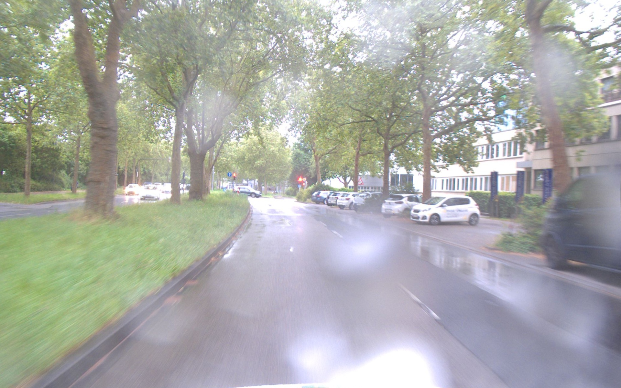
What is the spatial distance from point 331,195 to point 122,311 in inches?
1782

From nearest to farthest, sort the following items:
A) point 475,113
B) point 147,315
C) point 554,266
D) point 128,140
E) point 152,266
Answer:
point 147,315, point 152,266, point 554,266, point 475,113, point 128,140

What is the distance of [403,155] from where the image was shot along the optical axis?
4336 cm

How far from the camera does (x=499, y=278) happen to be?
9.61 m

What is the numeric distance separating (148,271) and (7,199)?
3378 centimetres

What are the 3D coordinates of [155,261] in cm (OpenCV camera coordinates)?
(-248, 104, 807)

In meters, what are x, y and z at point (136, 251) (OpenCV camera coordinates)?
(-2.94, 0.95, 8.59)

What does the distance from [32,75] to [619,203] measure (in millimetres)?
31491

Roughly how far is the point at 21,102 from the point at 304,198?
111ft

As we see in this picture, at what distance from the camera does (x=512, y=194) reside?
37.1 m

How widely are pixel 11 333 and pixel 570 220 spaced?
10055mm

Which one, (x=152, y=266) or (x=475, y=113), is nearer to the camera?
(x=152, y=266)

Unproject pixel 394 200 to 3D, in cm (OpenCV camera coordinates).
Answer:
(461, 53, 3034)

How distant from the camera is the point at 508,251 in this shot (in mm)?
14102

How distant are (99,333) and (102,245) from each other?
3.72 metres

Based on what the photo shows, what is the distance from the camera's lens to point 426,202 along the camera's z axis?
26.5m

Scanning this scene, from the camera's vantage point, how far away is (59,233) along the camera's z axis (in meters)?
10.1

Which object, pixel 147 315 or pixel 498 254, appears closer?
pixel 147 315

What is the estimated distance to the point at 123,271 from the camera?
7.64 m

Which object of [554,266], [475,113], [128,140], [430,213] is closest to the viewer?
[554,266]

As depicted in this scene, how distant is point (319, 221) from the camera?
933 inches

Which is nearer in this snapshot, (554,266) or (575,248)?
(575,248)

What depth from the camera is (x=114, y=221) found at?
13.3 metres
